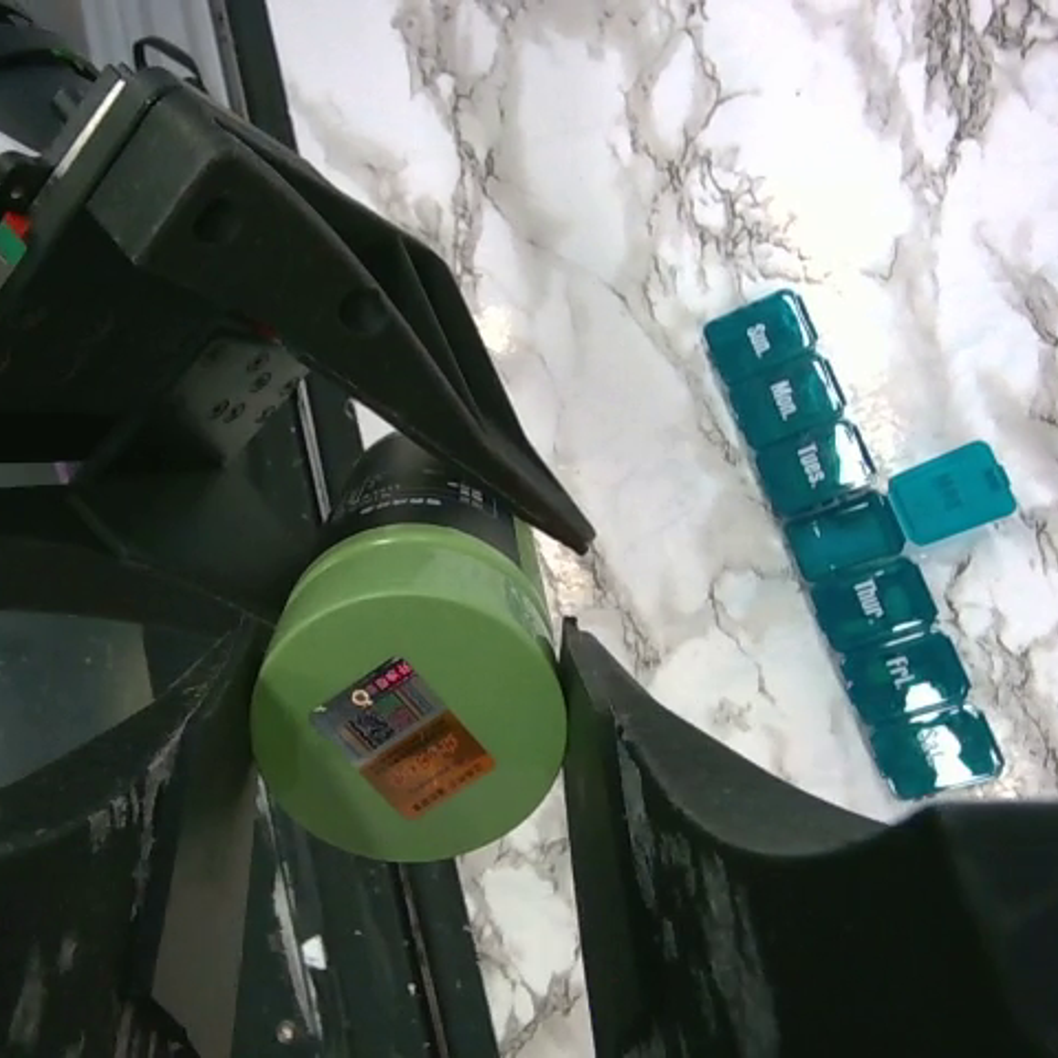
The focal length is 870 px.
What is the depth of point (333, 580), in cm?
13.4
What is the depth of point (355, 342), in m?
0.152
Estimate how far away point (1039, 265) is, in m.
0.332
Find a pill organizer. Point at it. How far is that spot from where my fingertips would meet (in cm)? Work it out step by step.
Where the fingertips would meet: pixel (418, 648), depth: about 14.9 cm
Pill organizer: pixel (838, 536), depth: about 33.4 cm
Ahead = object depth - fingertip depth = 33.4 - 14.9 = 18.5 cm
Right of the fingertips: about 15.5 cm
Down from the fingertips: about -1.8 cm
Straight-line distance = sqrt(ahead^2 + right^2 + down^2) = sqrt(18.5^2 + 15.5^2 + (-1.8)^2) = 24.2 cm
